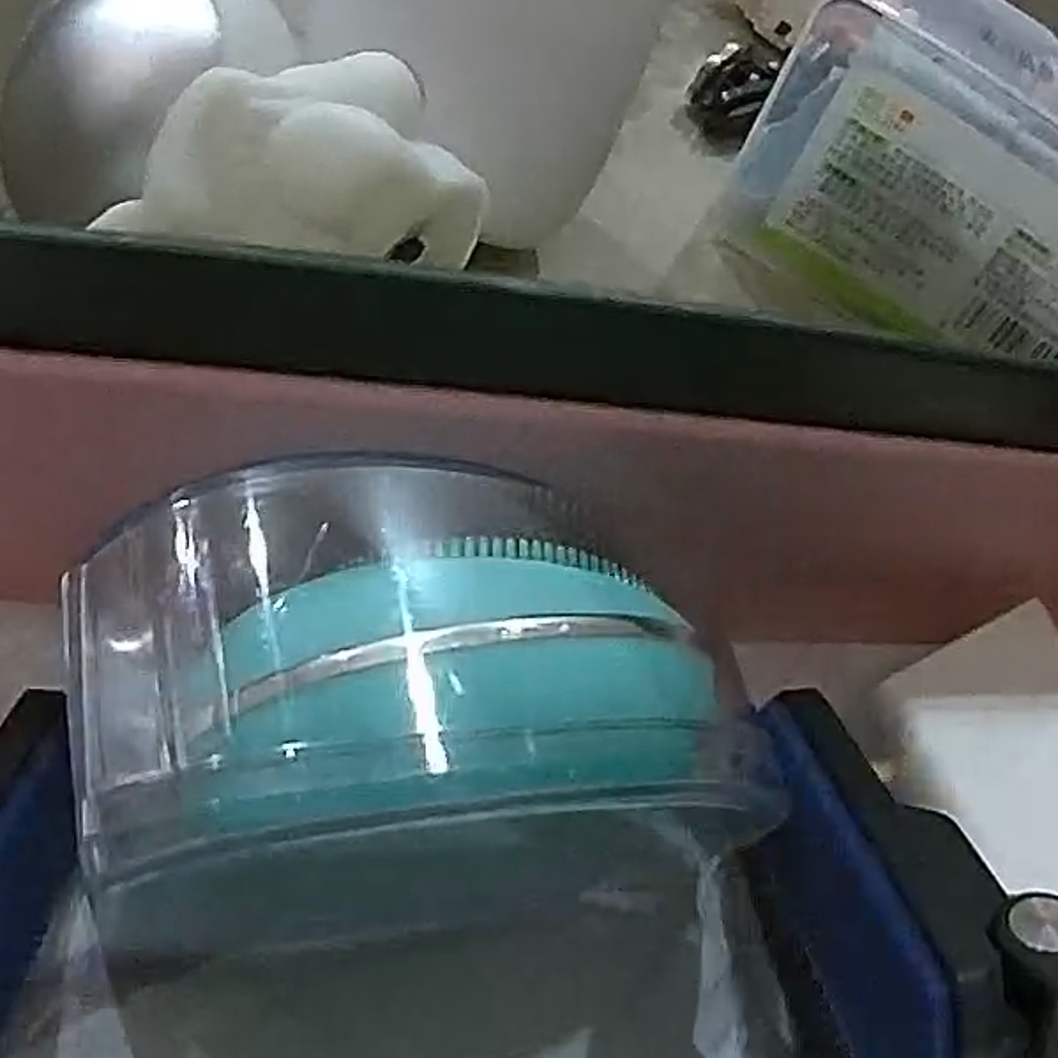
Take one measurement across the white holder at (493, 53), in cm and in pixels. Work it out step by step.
True size ≈ 4.9 cm
Edges: (306, 10), (629, 107)
Apparent size = √((629 − 306)² + (107 − 10)²) = 337 px
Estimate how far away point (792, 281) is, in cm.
18.5
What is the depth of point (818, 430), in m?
0.108
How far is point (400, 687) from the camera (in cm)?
8.5
